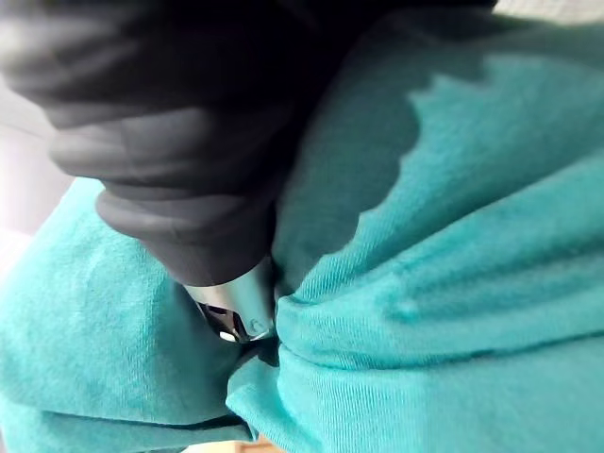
- the surface at (406, 370) z-depth: 2.5 inches
- the surface at (64, 415) depth: 3.5 inches
- the surface at (62, 295) distance from lens: 3.0 inches
